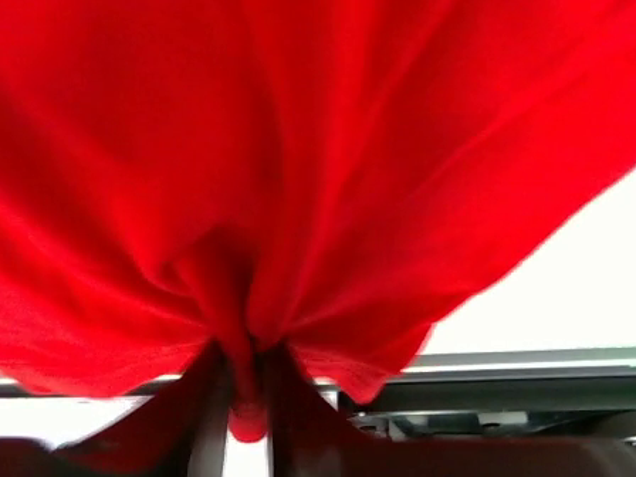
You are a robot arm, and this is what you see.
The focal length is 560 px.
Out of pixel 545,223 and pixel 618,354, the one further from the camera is pixel 618,354.
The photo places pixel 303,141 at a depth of 0.086 m.
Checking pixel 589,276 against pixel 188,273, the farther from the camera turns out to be pixel 589,276.
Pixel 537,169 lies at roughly 0.095 m from the camera.
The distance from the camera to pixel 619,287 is 0.131 m.
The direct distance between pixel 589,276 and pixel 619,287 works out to 0.009 m.
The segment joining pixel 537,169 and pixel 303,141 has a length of 0.039 m.
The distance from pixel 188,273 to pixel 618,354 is 0.125 m.
